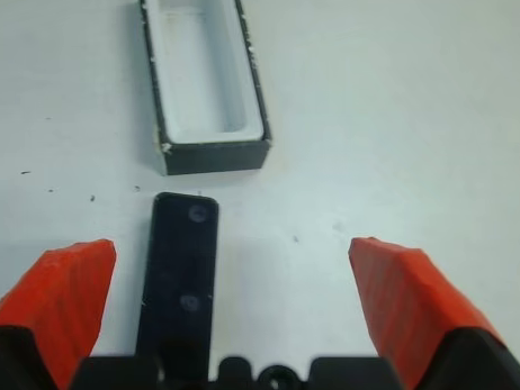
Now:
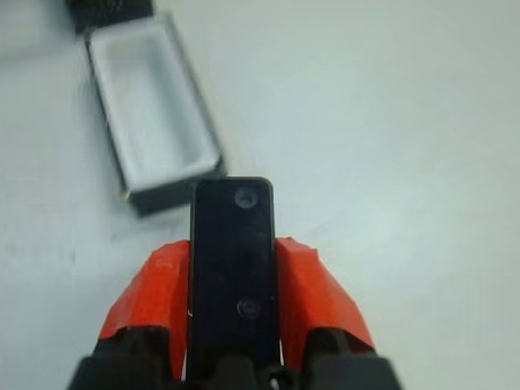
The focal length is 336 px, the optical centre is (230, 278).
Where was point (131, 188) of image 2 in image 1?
[170, 141]
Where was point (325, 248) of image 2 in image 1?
[338, 244]
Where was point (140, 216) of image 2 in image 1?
[168, 171]
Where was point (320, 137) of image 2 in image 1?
[355, 133]
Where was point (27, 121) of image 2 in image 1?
[59, 35]
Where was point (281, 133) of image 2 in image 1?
[320, 119]
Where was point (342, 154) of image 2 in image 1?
[372, 156]
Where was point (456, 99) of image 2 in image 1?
[483, 128]
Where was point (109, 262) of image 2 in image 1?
[129, 211]
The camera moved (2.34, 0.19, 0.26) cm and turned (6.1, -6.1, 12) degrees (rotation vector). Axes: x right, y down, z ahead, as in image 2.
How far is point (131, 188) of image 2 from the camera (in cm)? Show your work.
Same point in image 1: (170, 141)
Lens distortion: small
Corrected for the turn = (170, 141) rotated by (-6.1, 6.1, -12) degrees = (186, 194)
Parallax in x = 186 − 131 = 55 px
Pixels from centre = 186 − 230 = -44 px
Depth = (focal length × move right − pixels from centre × move ahead) / parallax = (336 × 2.34 − (-44) × 0.26) / 55 = (786.24 − (-11.44)) / 55 = 797.68 / 55 = 14.5 cm
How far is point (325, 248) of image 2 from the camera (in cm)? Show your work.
Same point in image 1: (338, 244)
Lens distortion: small
Corrected for the turn = (338, 244) rotated by (-6.1, 6.1, -12) degrees = (372, 253)
Parallax in x = 372 − 325 = 47 px
Pixels from centre = 372 − 230 = 142 px
Depth = (focal length × move right − pixels from centre × move ahead) / parallax = (336 × 2.34 − 142 × 0.26) / 47 = (786.24 − 36.92) / 47 = 749.32 / 47 = 15.9 cm
